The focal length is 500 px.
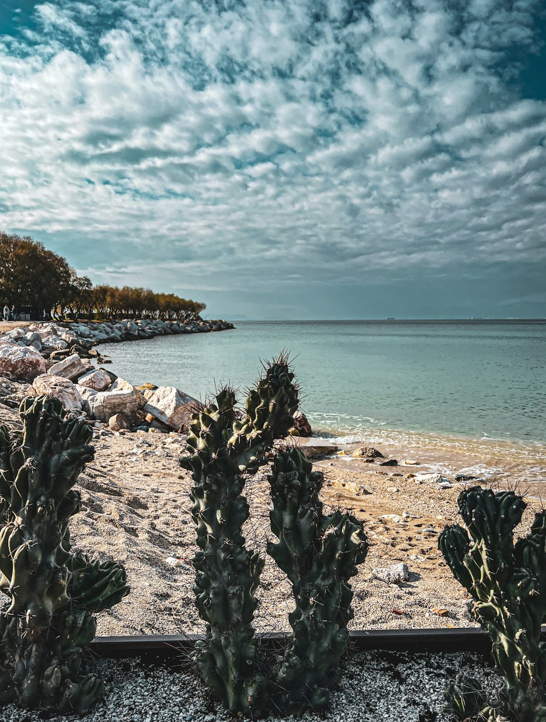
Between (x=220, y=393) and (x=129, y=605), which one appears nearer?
(x=220, y=393)

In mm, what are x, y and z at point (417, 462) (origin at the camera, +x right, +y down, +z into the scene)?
(3419, 2383, 11750)

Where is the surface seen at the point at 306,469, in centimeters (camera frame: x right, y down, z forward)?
(16, 53, 241)

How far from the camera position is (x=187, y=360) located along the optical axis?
38156 millimetres

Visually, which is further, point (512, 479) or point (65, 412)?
point (512, 479)

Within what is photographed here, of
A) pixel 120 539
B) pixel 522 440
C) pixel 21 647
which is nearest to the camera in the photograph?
pixel 21 647

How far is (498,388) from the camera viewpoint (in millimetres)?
25625

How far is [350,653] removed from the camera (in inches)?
111

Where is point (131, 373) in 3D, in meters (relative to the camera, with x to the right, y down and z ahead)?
(-8.10, 0.69, 28.47)

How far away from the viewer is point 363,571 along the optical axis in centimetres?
521

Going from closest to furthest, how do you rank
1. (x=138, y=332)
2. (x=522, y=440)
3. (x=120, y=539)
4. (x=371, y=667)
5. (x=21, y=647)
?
(x=21, y=647) → (x=371, y=667) → (x=120, y=539) → (x=522, y=440) → (x=138, y=332)

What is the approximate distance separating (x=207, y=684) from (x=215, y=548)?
0.69m

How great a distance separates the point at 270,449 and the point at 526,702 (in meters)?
1.56

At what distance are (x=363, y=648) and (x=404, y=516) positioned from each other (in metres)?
5.04

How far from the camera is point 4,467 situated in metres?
2.30

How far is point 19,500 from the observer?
2240 mm

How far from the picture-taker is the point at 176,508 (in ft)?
22.2

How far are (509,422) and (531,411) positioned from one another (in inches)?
96.0

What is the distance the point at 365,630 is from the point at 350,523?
89 centimetres

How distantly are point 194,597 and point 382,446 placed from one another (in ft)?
31.7

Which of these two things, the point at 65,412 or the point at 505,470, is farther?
the point at 505,470

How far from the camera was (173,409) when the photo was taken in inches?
531

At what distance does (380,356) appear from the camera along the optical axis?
47438 millimetres
